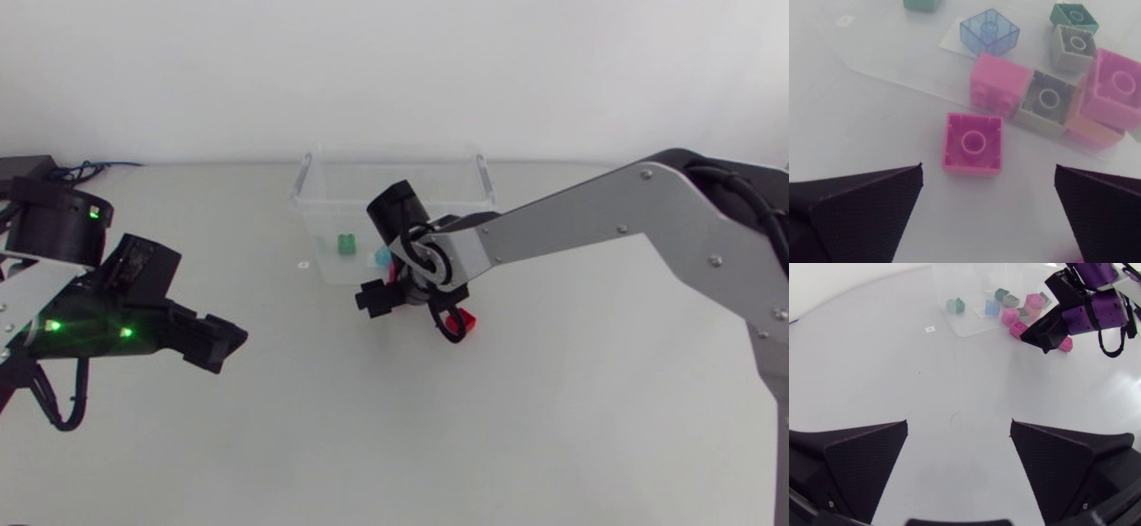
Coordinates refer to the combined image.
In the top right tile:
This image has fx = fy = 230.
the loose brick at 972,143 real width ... 3 cm
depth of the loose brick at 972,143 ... 13 cm
